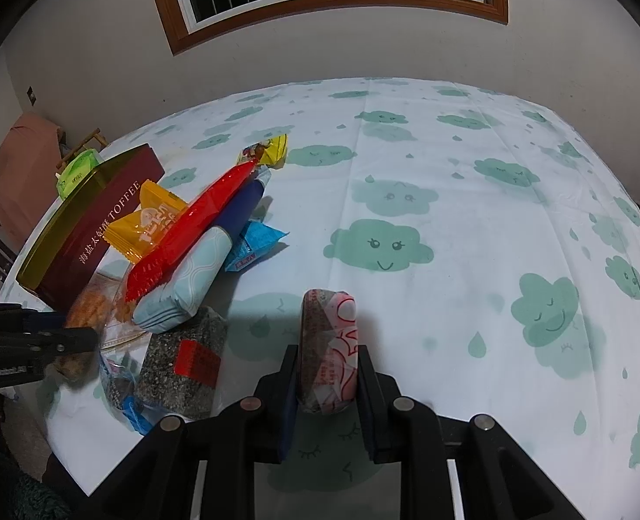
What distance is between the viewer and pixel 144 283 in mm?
112

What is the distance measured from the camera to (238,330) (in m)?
0.145

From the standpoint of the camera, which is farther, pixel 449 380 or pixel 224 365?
pixel 224 365

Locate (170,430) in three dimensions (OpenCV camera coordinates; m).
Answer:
(-0.045, 0.050, 0.059)

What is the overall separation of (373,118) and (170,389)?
0.339m

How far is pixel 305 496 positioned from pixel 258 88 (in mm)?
1390

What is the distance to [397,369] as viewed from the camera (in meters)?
0.118

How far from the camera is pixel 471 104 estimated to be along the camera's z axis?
0.324 m

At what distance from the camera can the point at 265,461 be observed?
63 mm

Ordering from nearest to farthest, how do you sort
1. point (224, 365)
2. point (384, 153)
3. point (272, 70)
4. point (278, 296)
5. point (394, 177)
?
1. point (224, 365)
2. point (278, 296)
3. point (394, 177)
4. point (384, 153)
5. point (272, 70)

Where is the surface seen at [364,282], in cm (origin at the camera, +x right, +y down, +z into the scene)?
(2.5, 1.3, 15.2)

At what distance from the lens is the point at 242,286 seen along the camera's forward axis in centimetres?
16.5

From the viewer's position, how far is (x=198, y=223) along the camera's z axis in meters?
0.123

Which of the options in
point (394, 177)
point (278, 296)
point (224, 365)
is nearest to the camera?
point (224, 365)

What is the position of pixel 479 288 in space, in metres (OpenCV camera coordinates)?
(0.094, 0.015, 0.136)

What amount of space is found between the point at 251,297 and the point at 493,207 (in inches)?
7.46

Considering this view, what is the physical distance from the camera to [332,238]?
17.8 cm

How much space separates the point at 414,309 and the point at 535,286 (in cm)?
8.7

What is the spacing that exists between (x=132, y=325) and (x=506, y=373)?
22.3 centimetres

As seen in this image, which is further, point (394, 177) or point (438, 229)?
point (394, 177)

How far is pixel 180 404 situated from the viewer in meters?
0.096

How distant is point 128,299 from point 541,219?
298 millimetres

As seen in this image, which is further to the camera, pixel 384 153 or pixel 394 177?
pixel 384 153
